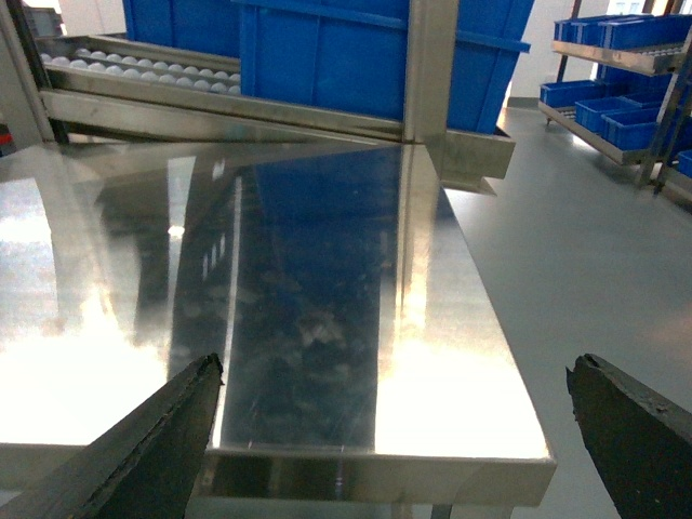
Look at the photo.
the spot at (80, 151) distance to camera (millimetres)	644
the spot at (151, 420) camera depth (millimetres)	78
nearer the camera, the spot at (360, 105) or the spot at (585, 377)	spot at (585, 377)
